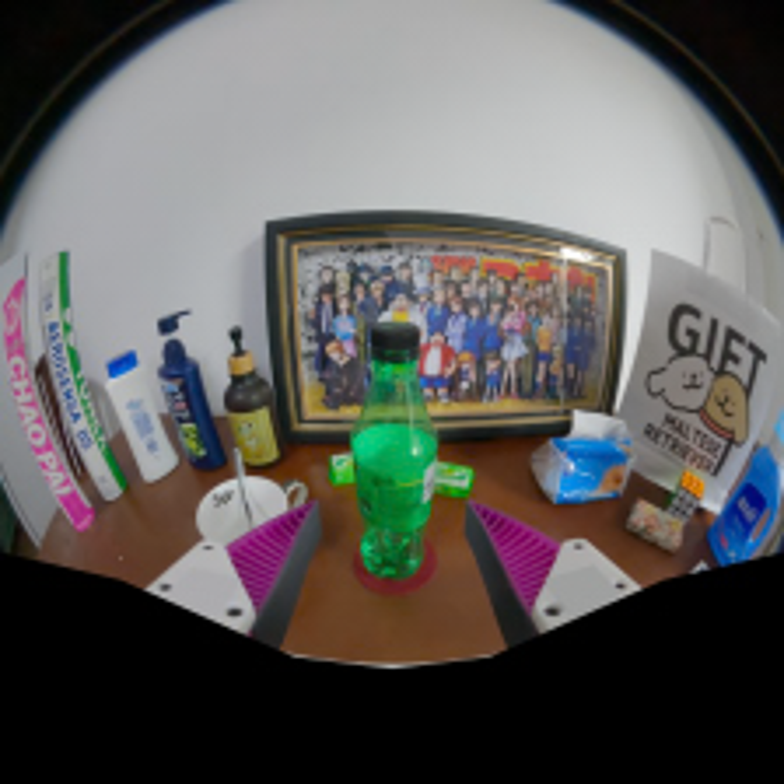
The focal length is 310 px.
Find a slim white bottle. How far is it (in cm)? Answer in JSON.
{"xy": [155, 446], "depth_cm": 36.8}
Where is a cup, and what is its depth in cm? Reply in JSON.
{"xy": [222, 516], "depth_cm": 25.7}
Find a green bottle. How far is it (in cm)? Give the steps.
Location: (393, 439)
Opposite edges: (355, 451), (435, 451)
Apparent size = 435 − 355 = 80 px
Physical size ≈ 5.5 cm
Depth = focal length × physical size ÷ apparent size = 310 × 5.5 ÷ 80 = 21.3 cm
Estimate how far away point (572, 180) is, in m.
0.394
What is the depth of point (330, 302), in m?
0.434
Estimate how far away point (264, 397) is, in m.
0.392
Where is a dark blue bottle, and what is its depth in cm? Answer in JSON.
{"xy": [180, 376], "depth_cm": 34.0}
